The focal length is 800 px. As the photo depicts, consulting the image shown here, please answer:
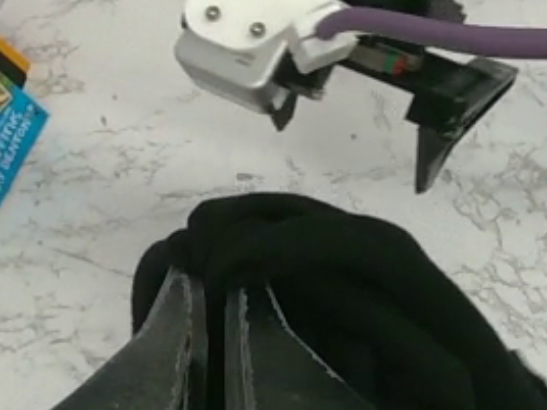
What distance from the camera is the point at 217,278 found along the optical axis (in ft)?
0.429

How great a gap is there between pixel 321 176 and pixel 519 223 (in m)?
0.156

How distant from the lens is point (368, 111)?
67.3cm

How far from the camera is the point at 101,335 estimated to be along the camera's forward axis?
0.627 metres

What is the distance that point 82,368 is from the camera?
61.8cm

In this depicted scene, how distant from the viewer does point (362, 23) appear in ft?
0.910

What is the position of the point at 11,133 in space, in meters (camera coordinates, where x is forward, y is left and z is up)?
(0.684, 0.229, 0.062)

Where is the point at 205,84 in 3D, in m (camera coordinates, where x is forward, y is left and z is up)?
(0.307, 0.027, 0.047)

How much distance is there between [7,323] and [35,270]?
0.160ft

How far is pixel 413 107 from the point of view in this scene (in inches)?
13.19

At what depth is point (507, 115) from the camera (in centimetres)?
65.1

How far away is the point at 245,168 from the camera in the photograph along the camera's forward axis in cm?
66.9

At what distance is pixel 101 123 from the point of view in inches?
27.96

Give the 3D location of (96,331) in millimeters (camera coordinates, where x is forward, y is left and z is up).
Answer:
(629, 140, -100)

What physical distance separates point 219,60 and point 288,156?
1.236 ft
